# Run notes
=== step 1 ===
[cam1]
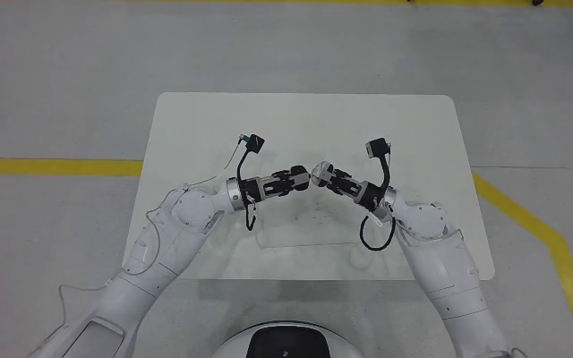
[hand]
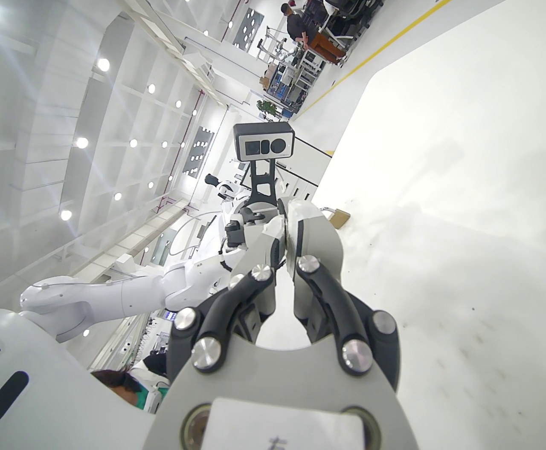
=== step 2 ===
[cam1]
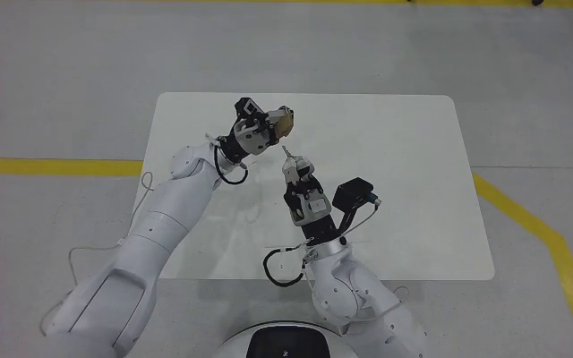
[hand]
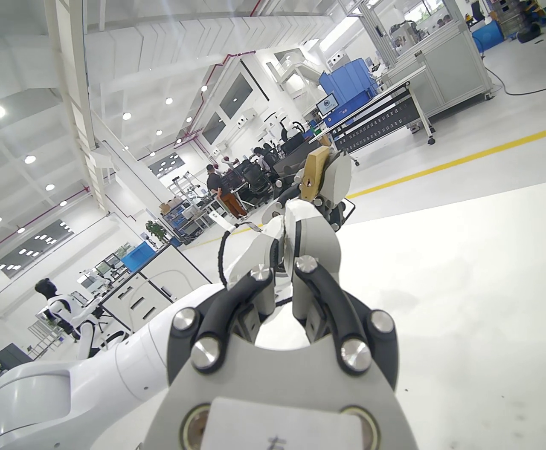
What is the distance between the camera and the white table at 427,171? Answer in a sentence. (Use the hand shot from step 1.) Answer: It's roughly 28 centimetres from the lens.
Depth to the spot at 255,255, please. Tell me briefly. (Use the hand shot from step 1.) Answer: Looks like 11 centimetres.
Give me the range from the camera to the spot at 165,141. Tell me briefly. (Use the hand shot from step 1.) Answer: About 554 centimetres from the camera.
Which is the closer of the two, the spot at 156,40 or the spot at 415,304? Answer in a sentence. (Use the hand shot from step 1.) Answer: The spot at 415,304 is in front.
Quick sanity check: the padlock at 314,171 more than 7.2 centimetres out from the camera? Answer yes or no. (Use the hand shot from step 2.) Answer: yes
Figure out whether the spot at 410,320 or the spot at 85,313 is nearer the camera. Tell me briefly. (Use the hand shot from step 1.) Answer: The spot at 410,320, it seems.
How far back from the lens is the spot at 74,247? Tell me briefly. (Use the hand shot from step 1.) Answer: Approximately 381 centimetres.
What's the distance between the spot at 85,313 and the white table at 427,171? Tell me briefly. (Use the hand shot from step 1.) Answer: Close to 73 centimetres.
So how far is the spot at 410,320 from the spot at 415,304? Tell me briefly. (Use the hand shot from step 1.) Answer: Roughly 2 centimetres.
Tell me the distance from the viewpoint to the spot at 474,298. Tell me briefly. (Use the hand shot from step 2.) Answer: Roughly 30 centimetres.
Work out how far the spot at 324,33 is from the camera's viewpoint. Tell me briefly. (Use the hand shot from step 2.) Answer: About 559 centimetres from the camera.
